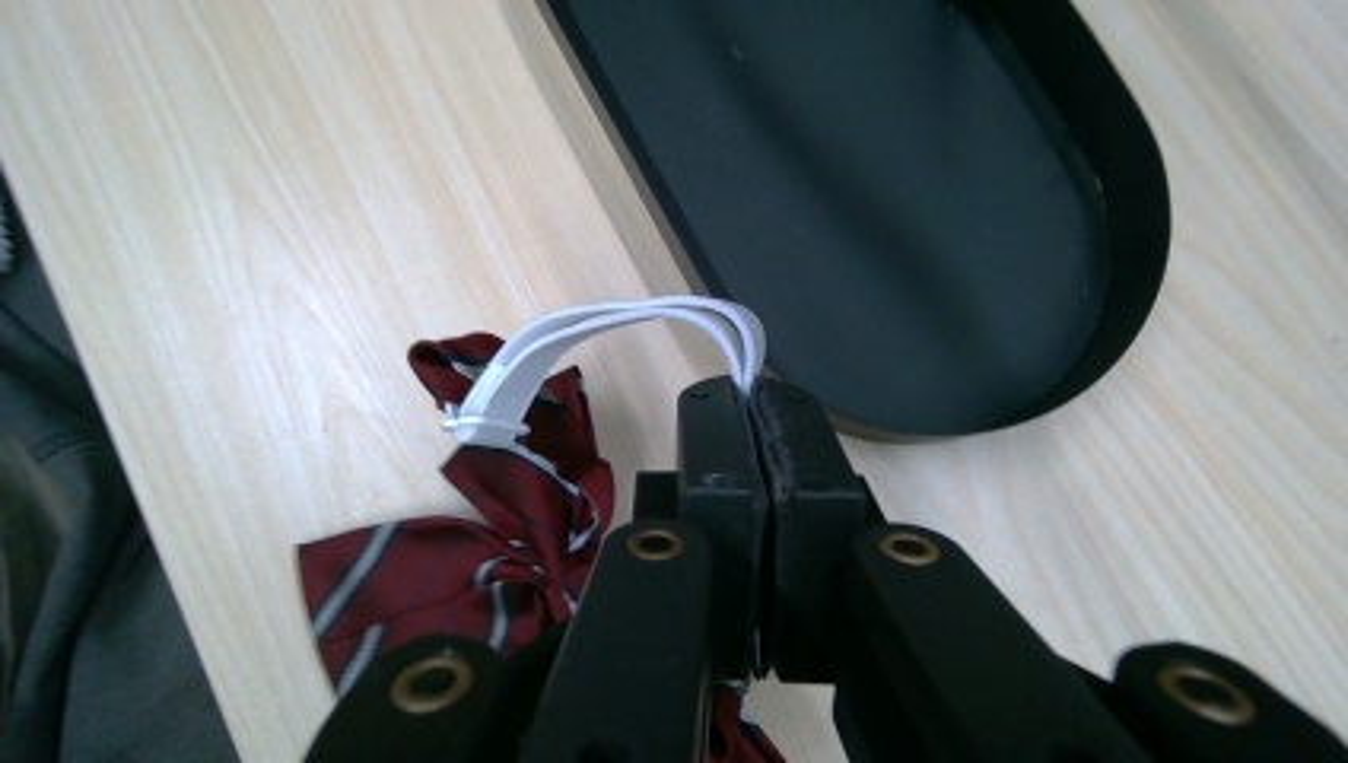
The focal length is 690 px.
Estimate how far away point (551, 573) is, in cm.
21.2
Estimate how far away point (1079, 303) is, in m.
0.24
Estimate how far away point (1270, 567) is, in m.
0.23
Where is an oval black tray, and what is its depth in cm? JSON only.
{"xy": [1114, 300], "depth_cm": 23.6}
